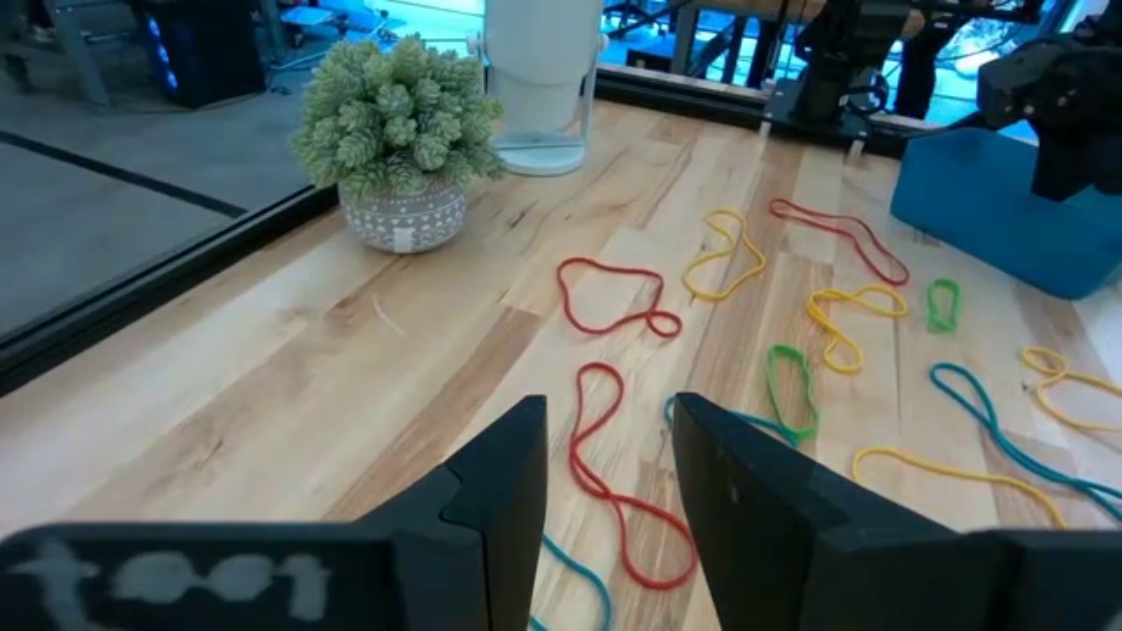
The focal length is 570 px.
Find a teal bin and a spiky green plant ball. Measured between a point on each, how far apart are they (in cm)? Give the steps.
Teal bin: pixel (965, 198), depth ≈ 48.1 cm
Spiky green plant ball: pixel (398, 116), depth ≈ 35.2 cm
Gap in the image plane ≈ 44.6 cm
Depth gap = 48.1 - 35.2 = 12.9 cm
Total distance = sqrt(gap in the image plane^2 + depth gap^2) = sqrt(44.6^2 + 12.9^2) = 46.4 cm
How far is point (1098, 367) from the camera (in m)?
0.379
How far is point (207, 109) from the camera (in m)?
2.851
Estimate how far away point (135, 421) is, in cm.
29.1
